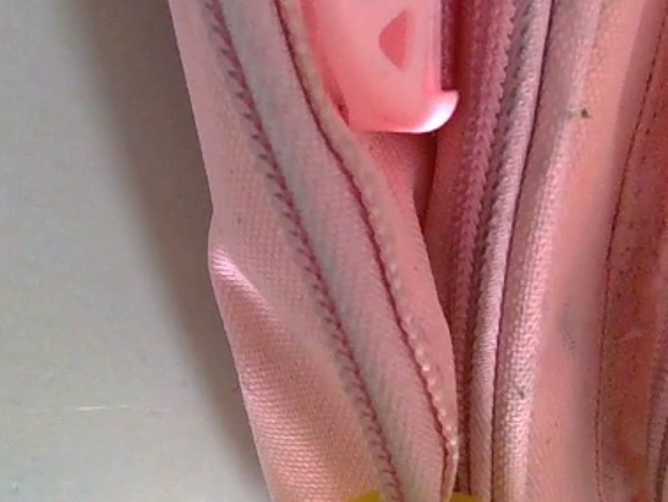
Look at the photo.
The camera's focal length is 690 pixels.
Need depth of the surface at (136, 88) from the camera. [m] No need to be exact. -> 0.10m
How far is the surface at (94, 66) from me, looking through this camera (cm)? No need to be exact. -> 10cm
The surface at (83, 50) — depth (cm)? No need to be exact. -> 10cm
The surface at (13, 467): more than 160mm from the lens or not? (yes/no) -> no
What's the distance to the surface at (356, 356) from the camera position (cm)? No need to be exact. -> 8cm
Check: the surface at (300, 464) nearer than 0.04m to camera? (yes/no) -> no
